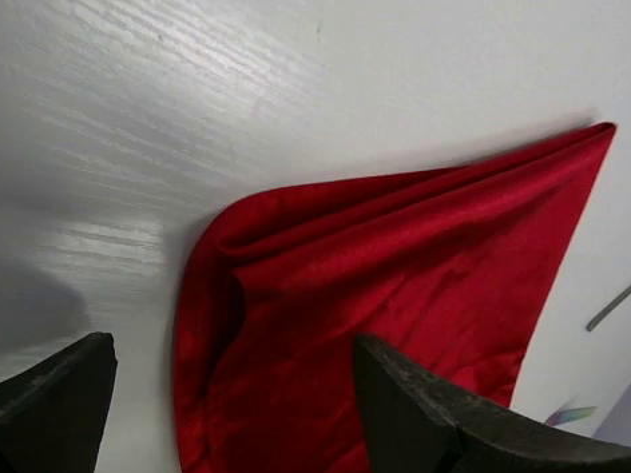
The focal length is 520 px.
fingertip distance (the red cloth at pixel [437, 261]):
12cm
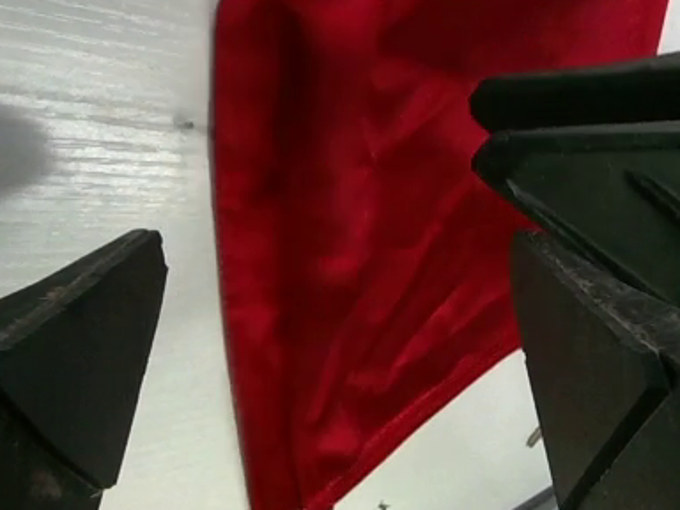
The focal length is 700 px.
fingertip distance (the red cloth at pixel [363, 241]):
10cm
